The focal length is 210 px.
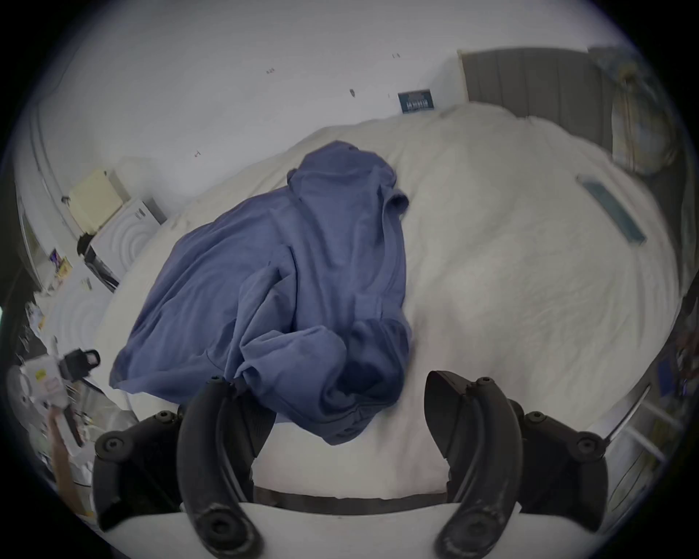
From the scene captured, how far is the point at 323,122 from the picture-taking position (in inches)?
34.42

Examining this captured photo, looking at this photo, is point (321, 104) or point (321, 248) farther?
point (321, 104)

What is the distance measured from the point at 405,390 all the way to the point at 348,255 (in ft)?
0.466

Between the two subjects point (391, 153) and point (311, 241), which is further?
point (391, 153)

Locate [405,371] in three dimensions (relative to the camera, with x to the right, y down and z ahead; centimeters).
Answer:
(4.0, 6.5, 13.5)

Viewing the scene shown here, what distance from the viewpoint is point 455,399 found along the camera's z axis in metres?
0.074

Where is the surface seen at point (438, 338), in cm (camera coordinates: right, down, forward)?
(6.7, 4.4, 14.3)

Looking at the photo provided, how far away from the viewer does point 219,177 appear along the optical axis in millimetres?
1052

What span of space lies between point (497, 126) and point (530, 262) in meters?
0.498

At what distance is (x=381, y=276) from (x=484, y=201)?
172 mm

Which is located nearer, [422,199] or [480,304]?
[480,304]

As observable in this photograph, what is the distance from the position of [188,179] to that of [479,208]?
1.612 meters

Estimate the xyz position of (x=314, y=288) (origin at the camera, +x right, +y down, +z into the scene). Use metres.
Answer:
(-0.034, 0.008, 0.199)

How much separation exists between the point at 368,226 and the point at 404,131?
0.439m

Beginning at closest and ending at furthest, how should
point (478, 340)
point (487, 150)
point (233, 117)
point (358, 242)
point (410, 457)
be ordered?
point (410, 457) < point (478, 340) < point (358, 242) < point (487, 150) < point (233, 117)

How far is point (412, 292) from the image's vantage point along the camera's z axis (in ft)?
0.568

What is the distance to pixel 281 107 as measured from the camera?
0.794 m

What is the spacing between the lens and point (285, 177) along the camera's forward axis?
1.579ft

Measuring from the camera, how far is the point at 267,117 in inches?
32.52

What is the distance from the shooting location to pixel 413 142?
38.4cm

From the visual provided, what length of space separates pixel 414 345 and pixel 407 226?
0.137 meters

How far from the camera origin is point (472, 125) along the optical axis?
0.388 m

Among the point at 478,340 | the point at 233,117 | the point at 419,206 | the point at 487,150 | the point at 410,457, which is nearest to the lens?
the point at 410,457
